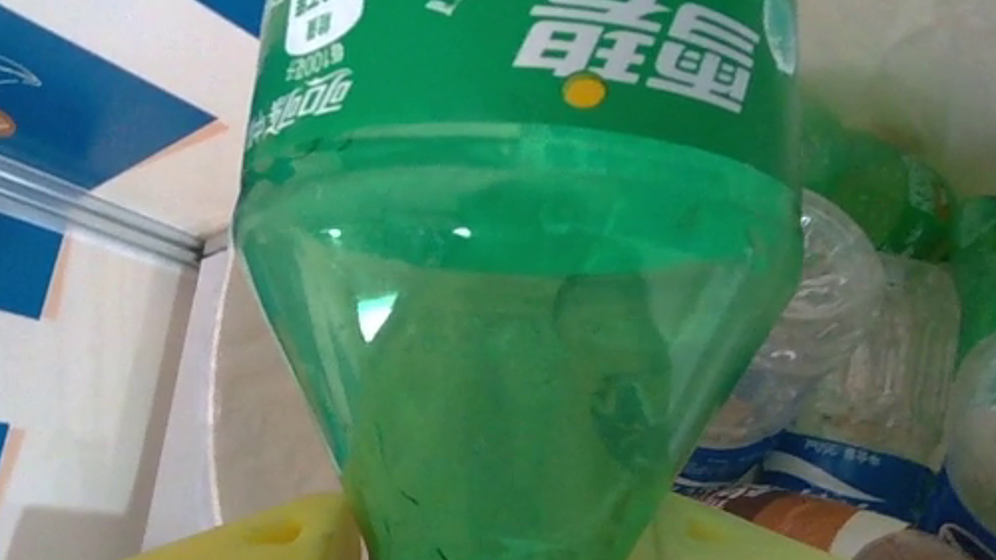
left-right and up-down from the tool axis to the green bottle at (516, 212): Right: 0.2 cm, up: 4.5 cm.
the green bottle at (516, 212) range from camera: 6.7 cm.
